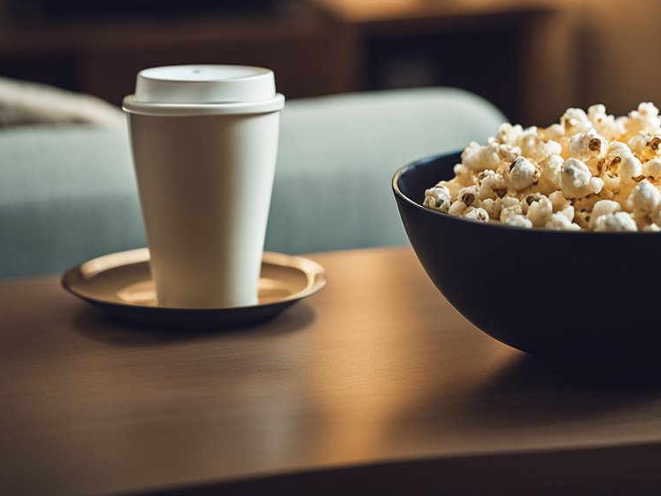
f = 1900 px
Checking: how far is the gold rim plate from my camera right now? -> 1066 mm.
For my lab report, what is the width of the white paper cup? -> 75 mm.
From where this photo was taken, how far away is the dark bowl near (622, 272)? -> 935 mm.
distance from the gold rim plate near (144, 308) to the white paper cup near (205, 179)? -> 82 mm.
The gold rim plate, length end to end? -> 154 mm.
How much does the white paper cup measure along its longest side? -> 135 mm.
